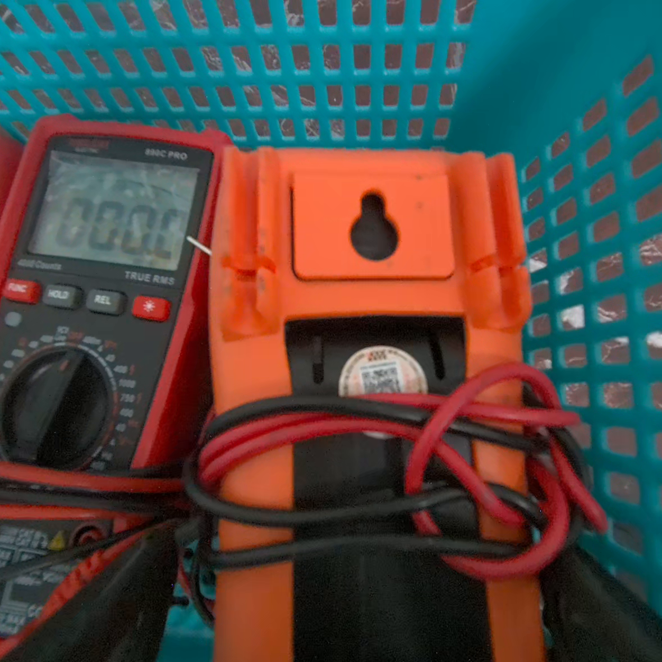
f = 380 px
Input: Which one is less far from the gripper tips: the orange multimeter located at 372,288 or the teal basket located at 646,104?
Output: The orange multimeter
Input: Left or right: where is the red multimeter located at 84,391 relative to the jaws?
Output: Left
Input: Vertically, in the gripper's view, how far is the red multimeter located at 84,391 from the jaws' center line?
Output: Up: 1.6 centimetres
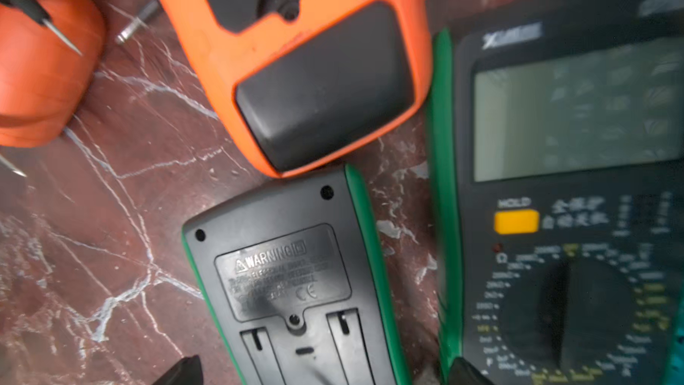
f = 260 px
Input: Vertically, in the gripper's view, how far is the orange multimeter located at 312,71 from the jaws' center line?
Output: Up: 9.2 centimetres
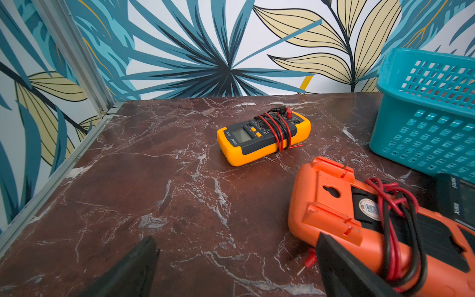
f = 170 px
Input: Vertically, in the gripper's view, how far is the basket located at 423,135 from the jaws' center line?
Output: Up: 0.4 centimetres
